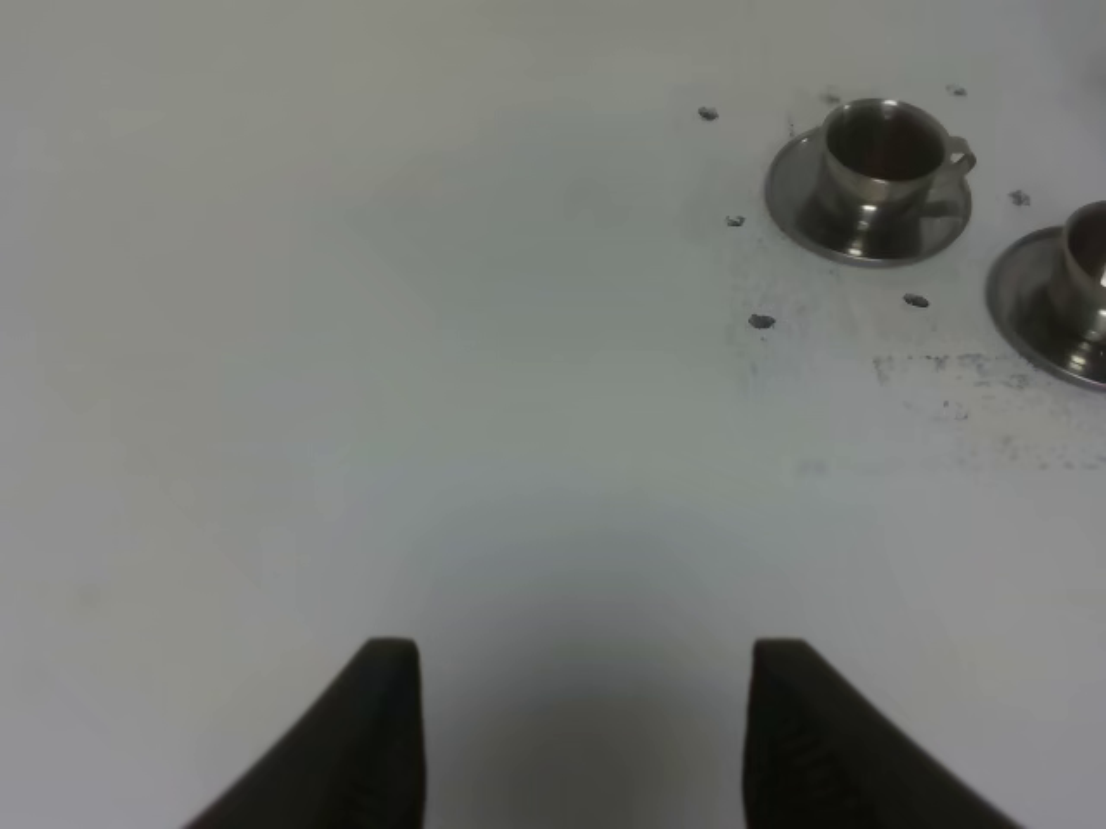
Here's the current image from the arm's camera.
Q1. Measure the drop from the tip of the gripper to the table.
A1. about 0.249 metres

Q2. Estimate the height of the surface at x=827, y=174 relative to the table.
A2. about 0.031 metres

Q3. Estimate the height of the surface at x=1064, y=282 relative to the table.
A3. about 0.028 metres

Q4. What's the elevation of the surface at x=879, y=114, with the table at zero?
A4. about 0.042 metres

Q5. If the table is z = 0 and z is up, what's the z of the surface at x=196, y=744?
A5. about 0.000 metres

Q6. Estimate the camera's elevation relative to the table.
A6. about 0.369 metres

